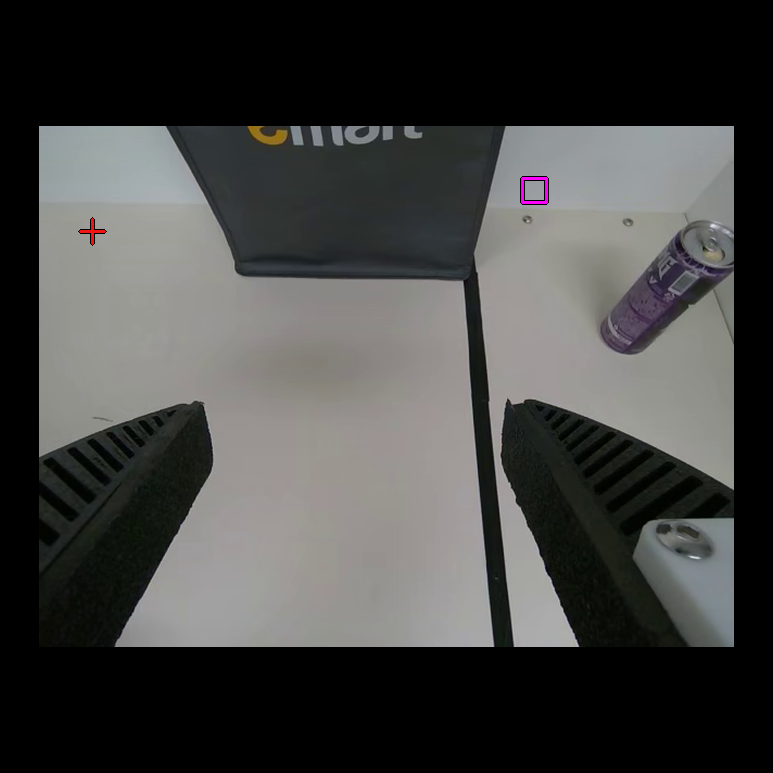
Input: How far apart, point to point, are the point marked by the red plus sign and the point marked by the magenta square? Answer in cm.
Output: It comes to 58.6 centimeters.
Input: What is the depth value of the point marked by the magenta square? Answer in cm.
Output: Depth: 56.1 centimeters.
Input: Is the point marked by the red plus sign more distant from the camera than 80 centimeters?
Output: No
